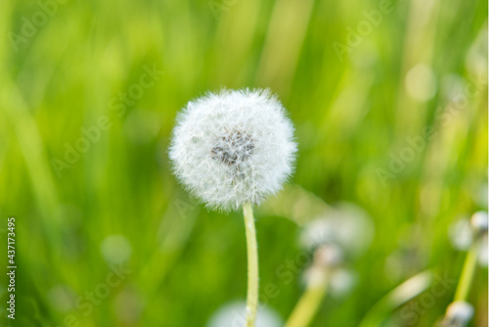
what is distance of the dark center of seed head @ (233, 148) to the camera
Use cm. No need to be exact. Reply in plain English.
In this image, the depth of the dark center of seed head @ (233, 148) is roughly 30 cm.
i need the depth for the surface at (341, 278)
Use cm. No need to be exact. Reply in plain English.
The distance from the camera to the surface at (341, 278) is 44 cm.
Depth check: is the surface at (169, 259) in front of the surface at (247, 155) from the camera's point of view?
No
Could you estimate how far the surface at (284, 163) is from the camera? Use cm. No need to be exact. Reply in plain English.
The z-distance from the camera to the surface at (284, 163) is 31 cm.
How much distance lies between the surface at (341, 278) and the dark center of seed head @ (233, 148), point to point? Use cm. No need to be exact. Reply in plain English.
The distance separating the surface at (341, 278) and the dark center of seed head @ (233, 148) is roughly 16 cm.
